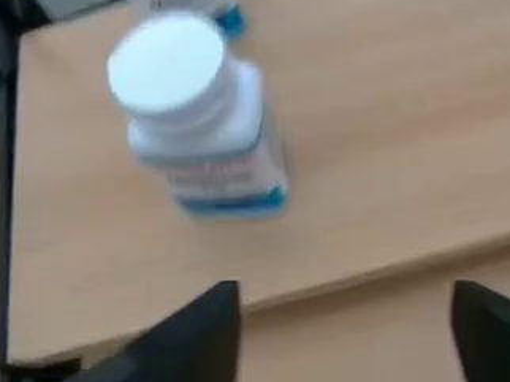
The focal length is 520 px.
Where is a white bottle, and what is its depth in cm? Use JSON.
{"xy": [187, 91], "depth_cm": 16.4}
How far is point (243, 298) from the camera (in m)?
0.213
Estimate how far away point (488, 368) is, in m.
0.088
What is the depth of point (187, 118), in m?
0.172
